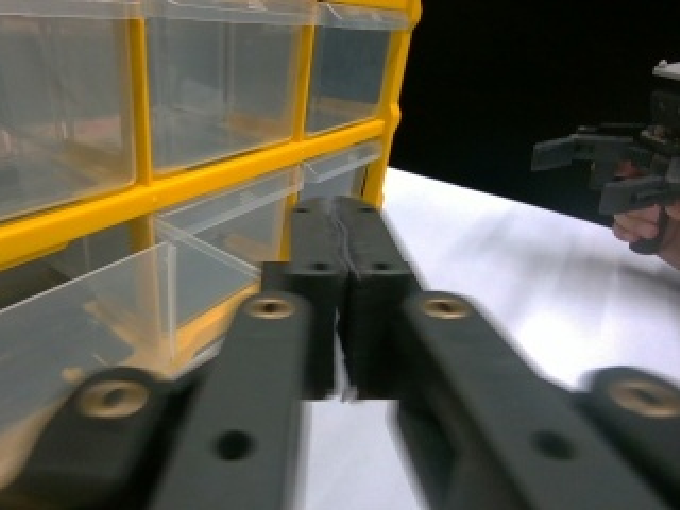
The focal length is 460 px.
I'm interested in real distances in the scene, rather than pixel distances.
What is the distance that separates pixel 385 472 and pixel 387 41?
0.304 meters

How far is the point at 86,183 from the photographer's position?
18.1cm

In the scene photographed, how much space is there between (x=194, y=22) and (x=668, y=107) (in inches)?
15.40

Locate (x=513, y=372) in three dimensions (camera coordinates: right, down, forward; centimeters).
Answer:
(2.3, 1.6, 6.3)

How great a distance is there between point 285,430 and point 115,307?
0.567 feet

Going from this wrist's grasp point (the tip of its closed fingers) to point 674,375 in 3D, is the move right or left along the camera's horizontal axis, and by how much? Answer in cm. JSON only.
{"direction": "right", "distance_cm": 23.3}

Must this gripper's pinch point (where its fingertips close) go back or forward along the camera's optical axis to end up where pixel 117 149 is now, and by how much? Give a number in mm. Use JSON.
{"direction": "forward", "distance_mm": 78}

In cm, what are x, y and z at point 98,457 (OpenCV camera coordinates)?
(-2.7, 2.3, 4.9)

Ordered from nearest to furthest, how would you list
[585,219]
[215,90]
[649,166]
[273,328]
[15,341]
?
[273,328], [15,341], [215,90], [649,166], [585,219]

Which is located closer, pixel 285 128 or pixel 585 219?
pixel 285 128

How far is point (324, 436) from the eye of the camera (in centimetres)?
24.8

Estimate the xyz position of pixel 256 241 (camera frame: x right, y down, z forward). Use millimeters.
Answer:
(-56, -9, 305)

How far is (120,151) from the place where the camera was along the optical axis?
19.1 cm

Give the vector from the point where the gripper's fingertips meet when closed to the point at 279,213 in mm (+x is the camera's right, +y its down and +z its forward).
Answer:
(-42, -30, 203)

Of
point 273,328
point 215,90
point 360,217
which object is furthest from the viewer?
point 215,90

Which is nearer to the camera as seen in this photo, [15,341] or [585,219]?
[15,341]

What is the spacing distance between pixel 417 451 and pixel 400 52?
35.3cm

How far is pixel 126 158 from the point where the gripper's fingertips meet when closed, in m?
0.132

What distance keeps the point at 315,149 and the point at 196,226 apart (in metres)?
0.113

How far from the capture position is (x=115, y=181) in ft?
0.634

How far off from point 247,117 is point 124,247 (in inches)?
3.90

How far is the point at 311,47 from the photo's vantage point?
0.278m

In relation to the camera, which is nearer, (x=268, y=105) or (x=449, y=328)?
(x=449, y=328)

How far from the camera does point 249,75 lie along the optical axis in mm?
246

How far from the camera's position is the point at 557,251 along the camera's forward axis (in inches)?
19.98

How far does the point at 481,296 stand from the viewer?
1.322 feet

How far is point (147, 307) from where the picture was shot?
0.704ft
